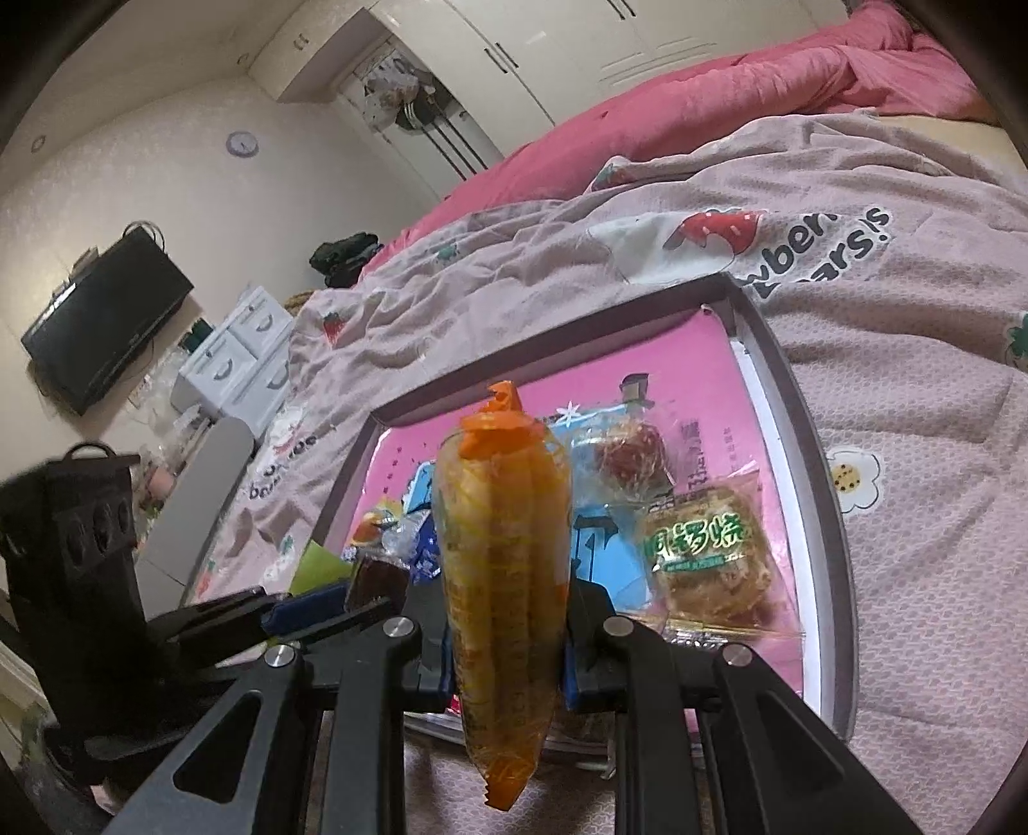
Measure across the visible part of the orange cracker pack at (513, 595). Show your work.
Actual size ≈ 2.4 cm
Opposite edges: (444, 595), (568, 595)
Size in the image = 568 − 444 = 124 px
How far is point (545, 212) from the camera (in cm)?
47.8
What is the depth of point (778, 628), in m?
0.100
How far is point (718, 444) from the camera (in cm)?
16.0
